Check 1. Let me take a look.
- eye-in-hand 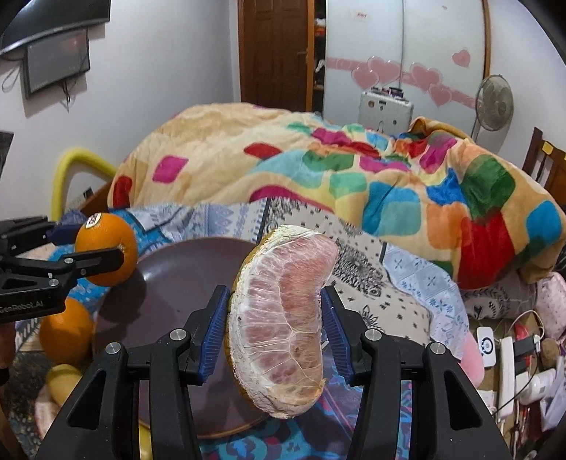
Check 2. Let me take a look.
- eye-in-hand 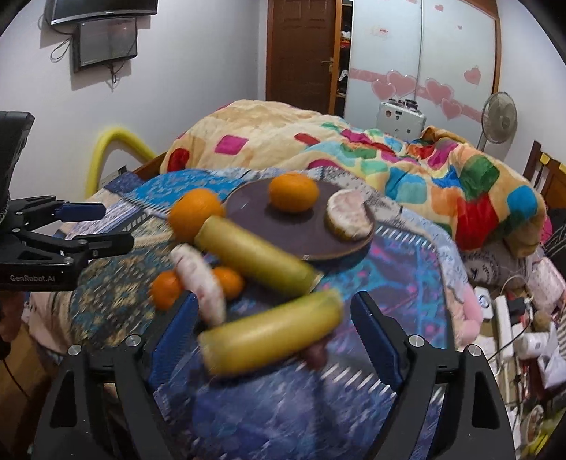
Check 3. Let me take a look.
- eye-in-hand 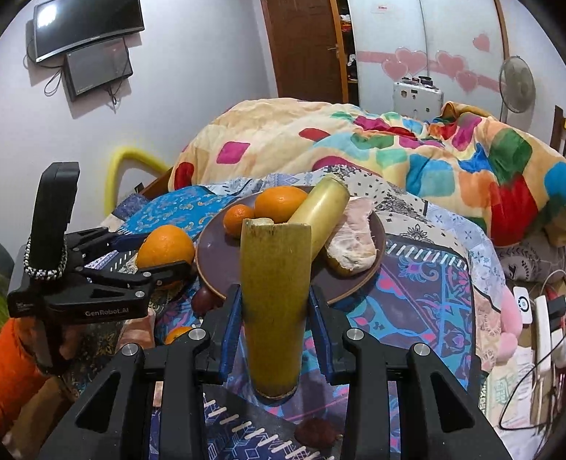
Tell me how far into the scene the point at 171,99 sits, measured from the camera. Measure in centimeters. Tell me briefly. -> Around 124.5 centimeters.
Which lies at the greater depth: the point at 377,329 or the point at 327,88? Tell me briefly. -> The point at 327,88 is further away.
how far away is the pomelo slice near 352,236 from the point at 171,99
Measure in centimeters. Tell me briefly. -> The distance is about 161.9 centimeters.
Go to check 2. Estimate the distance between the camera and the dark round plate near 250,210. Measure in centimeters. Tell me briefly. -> About 30.0 centimeters from the camera.
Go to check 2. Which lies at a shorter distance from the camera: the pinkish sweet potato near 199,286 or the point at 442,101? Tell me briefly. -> Should be the pinkish sweet potato near 199,286.
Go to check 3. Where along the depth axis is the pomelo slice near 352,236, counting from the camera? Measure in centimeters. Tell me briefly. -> The depth is 20.0 centimeters.
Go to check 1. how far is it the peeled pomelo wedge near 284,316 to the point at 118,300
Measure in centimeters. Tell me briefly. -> 17.4 centimeters or so.
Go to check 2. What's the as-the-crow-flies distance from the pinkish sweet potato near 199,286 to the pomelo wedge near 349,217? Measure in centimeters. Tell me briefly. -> About 18.5 centimeters apart.
